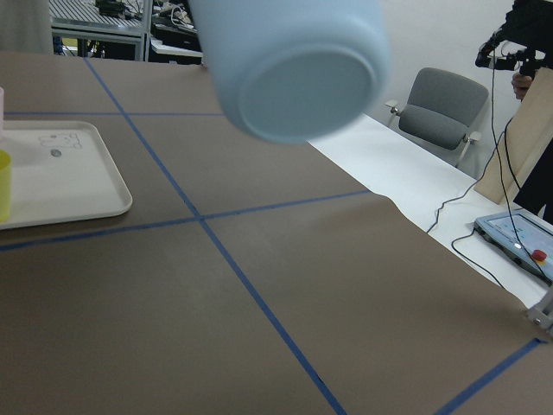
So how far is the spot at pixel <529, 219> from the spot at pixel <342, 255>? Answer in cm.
77.3 cm

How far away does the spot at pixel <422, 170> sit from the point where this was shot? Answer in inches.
52.2 in

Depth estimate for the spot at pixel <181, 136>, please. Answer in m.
0.861 m

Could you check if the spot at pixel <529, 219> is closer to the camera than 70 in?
Yes

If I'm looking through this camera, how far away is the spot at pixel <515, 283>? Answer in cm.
88.5 cm

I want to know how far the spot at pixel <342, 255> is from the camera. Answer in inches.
25.0 in

